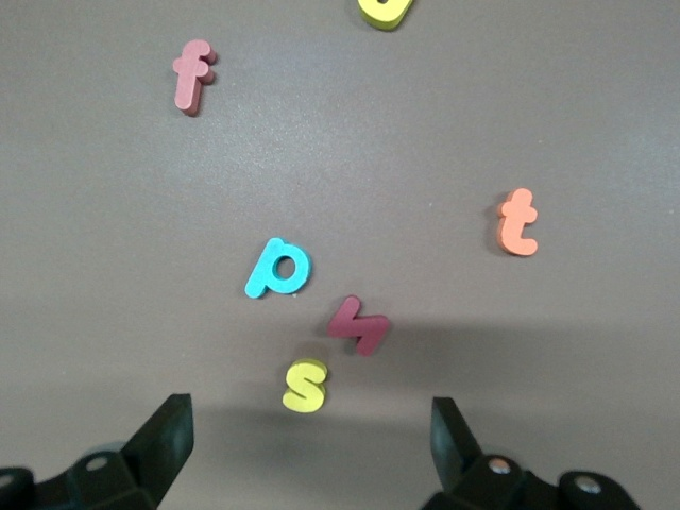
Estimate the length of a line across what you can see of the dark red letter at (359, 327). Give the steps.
True size ≈ 2.5 cm
Edge pixels: (336, 311), (379, 342)
Apparent size = sqrt((379 - 336)^2 + (342 - 311)^2) = 53 px
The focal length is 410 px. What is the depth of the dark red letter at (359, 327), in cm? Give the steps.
Distance from the camera = focal length * true size / apparent size = 410 * 2.5 / 53 = 19.3 cm
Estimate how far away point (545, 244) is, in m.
0.200
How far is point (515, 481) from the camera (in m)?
0.098
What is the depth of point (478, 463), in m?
0.106
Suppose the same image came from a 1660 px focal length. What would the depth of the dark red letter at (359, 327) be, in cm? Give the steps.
Distance from the camera = focal length * true size / apparent size = 1660 * 2.5 / 53 = 78.3 cm
